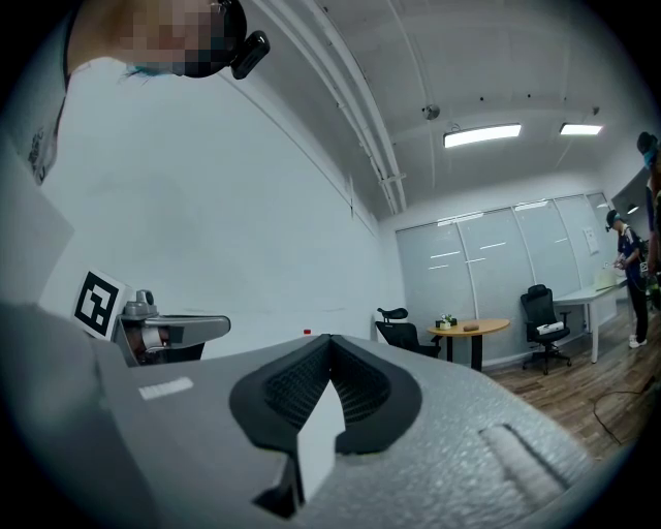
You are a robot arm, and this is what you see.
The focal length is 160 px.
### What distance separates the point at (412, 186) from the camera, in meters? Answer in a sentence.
The distance between the lens and the point at (412, 186) is 2.533 meters.

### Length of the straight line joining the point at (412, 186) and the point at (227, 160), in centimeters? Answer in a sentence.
The point at (412, 186) and the point at (227, 160) are 295.7 centimeters apart.

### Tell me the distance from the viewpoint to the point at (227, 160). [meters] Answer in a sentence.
The point at (227, 160) lies at roughly 0.497 meters from the camera.

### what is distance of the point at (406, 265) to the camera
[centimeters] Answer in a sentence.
The range from the camera to the point at (406, 265) is 236.8 centimeters.

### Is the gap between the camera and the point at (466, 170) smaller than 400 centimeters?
Yes.

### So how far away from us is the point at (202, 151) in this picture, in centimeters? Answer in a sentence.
The z-distance from the camera to the point at (202, 151) is 40.3 centimeters.

